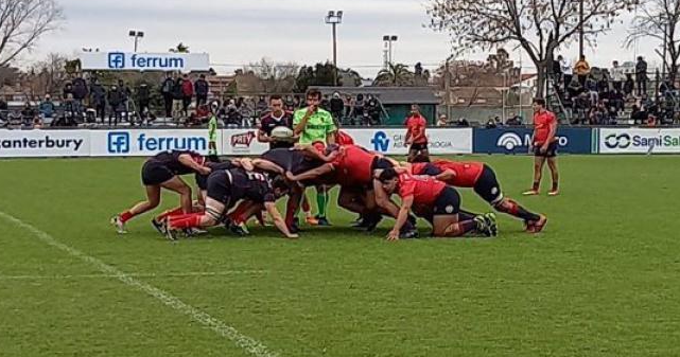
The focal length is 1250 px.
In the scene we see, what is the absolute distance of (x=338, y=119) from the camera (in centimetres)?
4313

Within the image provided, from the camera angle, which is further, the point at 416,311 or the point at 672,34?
the point at 672,34

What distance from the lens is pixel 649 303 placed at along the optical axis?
993 cm

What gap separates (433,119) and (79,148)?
22.6 m

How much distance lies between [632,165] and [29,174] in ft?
50.9

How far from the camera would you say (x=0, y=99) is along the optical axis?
44949 mm

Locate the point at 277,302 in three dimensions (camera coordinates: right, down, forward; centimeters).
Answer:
(-50, 99, 1001)

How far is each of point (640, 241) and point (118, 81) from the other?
36.4 meters

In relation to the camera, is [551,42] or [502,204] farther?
[551,42]

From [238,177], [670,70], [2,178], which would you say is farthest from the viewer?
[670,70]

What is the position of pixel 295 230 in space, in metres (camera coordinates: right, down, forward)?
(-0.54, 0.62, 15.04)

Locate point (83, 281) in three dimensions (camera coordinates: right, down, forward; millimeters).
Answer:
(-2293, 919, 11177)

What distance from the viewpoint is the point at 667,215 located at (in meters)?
17.9

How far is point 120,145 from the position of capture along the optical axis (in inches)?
1514

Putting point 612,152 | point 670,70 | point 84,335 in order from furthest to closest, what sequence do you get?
point 670,70
point 612,152
point 84,335

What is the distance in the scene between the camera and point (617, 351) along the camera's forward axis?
8078 millimetres

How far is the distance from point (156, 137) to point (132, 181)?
1326 centimetres

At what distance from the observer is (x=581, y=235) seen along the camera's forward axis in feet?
49.5

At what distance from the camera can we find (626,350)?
8.11 metres

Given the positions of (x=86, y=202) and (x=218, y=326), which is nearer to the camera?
(x=218, y=326)

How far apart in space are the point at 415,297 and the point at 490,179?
15.8ft

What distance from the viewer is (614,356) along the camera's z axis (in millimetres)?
7914

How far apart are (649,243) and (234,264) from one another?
4.99 m
